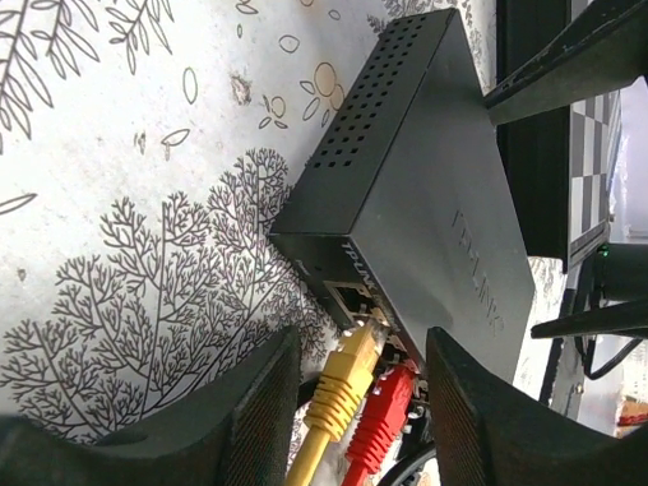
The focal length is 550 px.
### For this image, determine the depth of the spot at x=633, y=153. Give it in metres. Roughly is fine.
About 0.79 metres

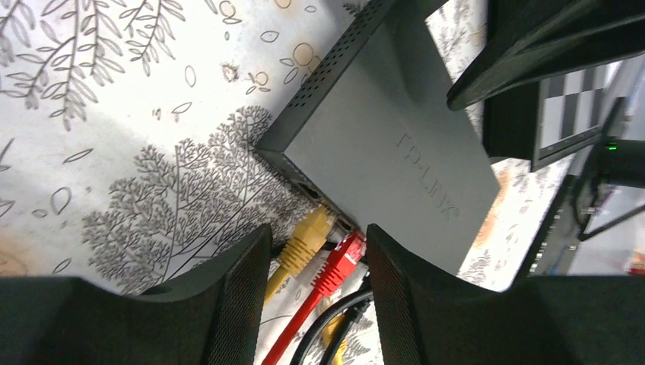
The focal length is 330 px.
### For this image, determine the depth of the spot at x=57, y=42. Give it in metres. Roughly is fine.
About 0.10 metres

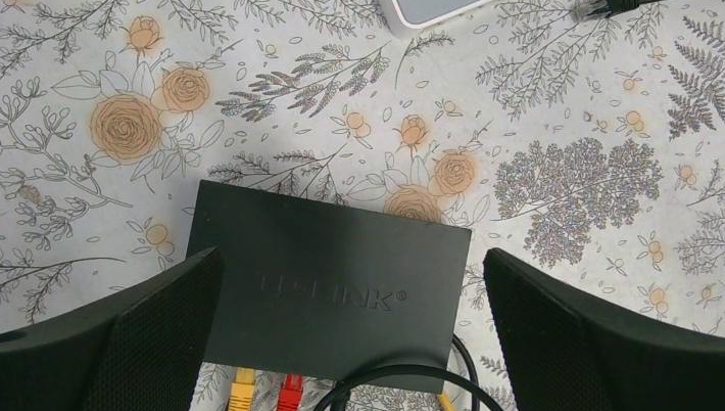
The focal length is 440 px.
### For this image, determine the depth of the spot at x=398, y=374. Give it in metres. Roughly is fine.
About 0.24 metres

